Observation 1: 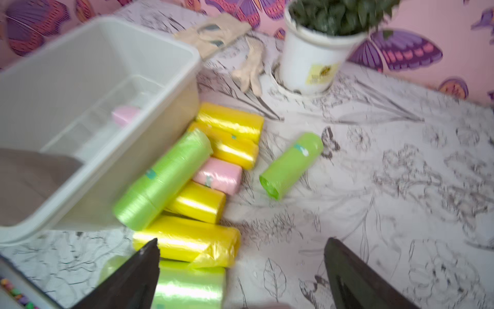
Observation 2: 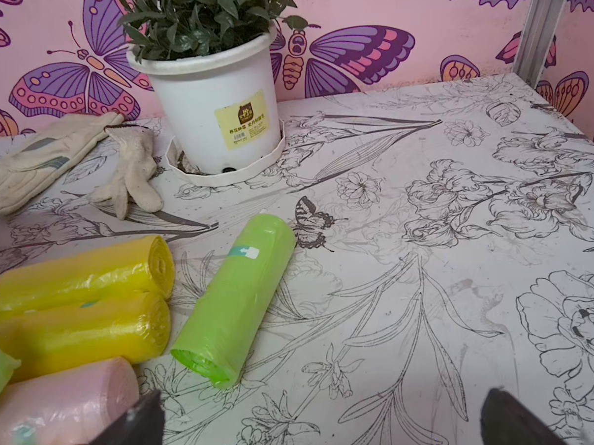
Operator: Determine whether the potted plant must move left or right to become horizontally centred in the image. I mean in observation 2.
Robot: right
